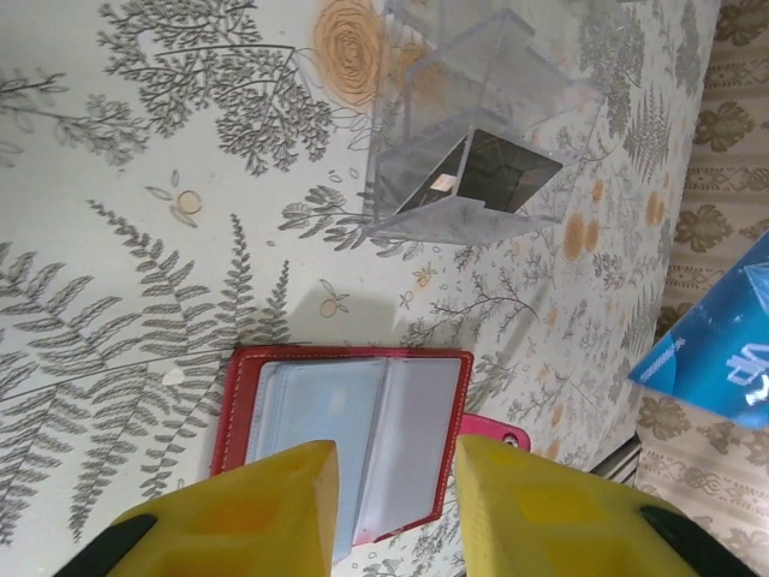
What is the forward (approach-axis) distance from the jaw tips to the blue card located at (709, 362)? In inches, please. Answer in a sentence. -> Measured along the approach axis, the fingertips are short of the blue card located at (709, 362) by 2.8 in.
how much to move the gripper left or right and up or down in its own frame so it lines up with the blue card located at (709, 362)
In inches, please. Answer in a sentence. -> The sideways and vertical offset from the gripper's axis to the blue card located at (709, 362) is 4.5 in to the right and 1.0 in down.
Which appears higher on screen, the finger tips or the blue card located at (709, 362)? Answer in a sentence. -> The blue card located at (709, 362) is higher in the picture.
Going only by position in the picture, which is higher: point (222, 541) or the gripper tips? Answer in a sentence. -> In the picture, the gripper tips appear higher than point (222, 541).
